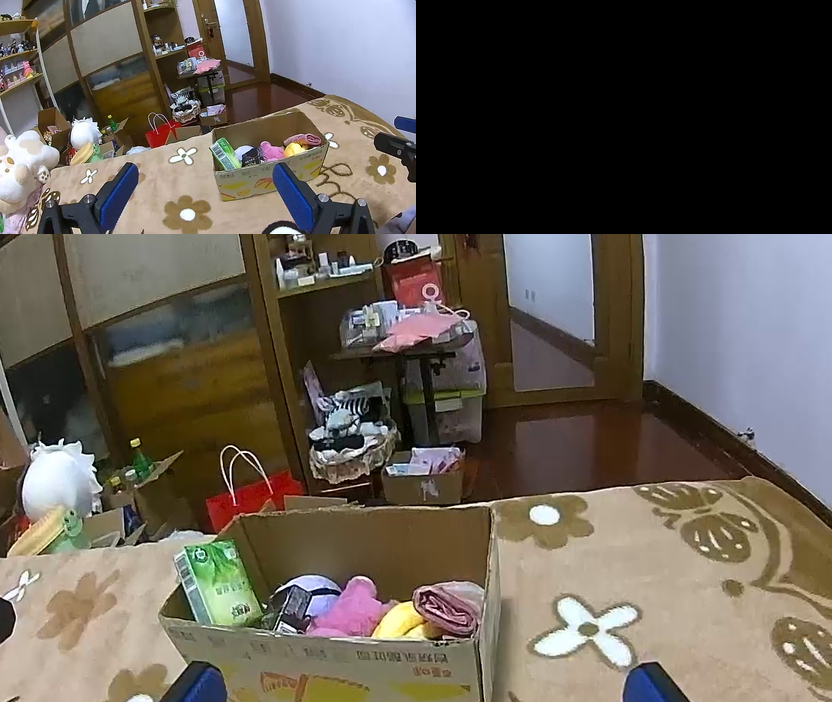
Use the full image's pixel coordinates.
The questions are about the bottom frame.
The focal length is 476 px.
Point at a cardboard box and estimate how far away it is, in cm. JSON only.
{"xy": [350, 697], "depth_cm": 31.5}
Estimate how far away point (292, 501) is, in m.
1.052
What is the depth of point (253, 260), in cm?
115.3
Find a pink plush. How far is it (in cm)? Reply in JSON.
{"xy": [350, 607], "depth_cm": 36.4}
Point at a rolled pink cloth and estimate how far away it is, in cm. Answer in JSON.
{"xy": [449, 607], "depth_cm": 29.7}
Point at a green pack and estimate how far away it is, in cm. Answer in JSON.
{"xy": [219, 592], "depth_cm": 33.7}
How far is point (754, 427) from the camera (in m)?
1.346
